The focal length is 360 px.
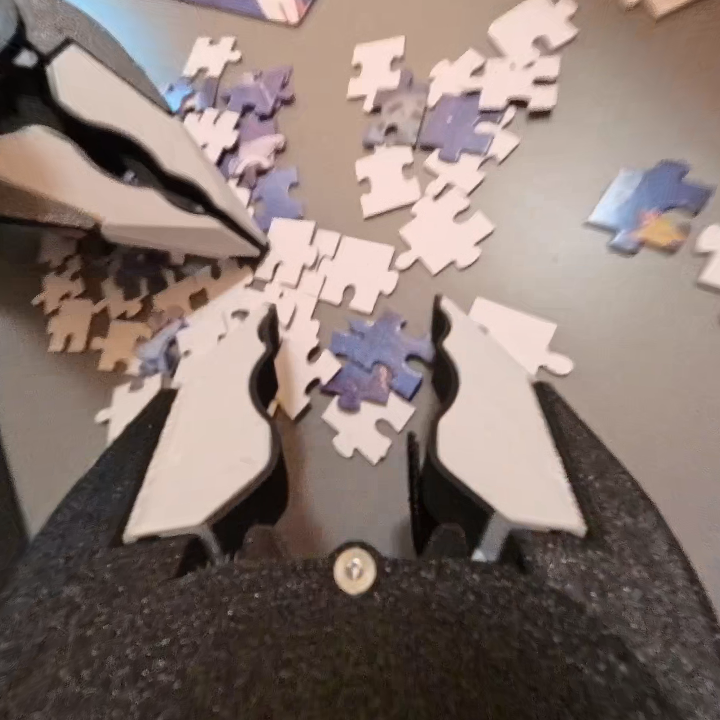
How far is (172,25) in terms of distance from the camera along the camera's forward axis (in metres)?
0.235

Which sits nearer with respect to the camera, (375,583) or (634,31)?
(375,583)

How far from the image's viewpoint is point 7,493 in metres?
0.201

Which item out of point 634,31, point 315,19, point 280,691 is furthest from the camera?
point 315,19

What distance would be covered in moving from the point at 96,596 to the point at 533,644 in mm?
60

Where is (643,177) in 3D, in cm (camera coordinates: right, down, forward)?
(10.8, -7.0, 13.4)

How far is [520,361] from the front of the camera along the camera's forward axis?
0.452 ft

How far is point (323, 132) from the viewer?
0.184m

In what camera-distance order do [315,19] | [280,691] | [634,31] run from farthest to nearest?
[315,19], [634,31], [280,691]

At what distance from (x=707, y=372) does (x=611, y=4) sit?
0.160 metres

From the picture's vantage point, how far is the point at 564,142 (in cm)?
14.5

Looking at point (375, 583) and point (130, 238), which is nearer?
point (375, 583)

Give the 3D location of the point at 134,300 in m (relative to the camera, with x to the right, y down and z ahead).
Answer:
(-0.127, -0.035, 0.203)

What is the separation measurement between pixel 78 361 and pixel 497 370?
0.227 meters

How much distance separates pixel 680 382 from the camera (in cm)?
12.2

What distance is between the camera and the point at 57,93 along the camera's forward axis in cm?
13.2

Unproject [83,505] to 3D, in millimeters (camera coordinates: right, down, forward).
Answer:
(-49, 25, 66)

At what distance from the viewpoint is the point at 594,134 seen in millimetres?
142

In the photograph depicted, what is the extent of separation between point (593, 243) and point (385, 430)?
109 millimetres

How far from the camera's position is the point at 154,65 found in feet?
0.767

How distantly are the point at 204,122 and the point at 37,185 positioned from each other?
0.113m

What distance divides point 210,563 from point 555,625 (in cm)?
5.5
